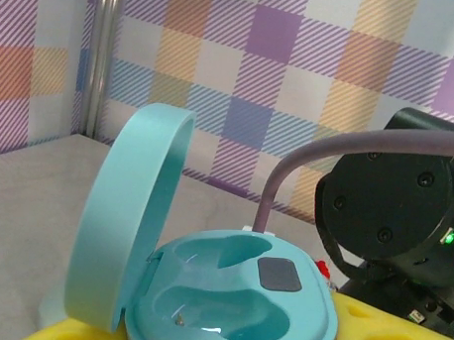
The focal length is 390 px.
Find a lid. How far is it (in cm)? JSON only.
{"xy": [131, 212], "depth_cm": 5.7}
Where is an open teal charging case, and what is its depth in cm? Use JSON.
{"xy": [230, 305], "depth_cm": 7.5}
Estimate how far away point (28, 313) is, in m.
0.35
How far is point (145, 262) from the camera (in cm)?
8.2
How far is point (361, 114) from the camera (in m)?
0.72
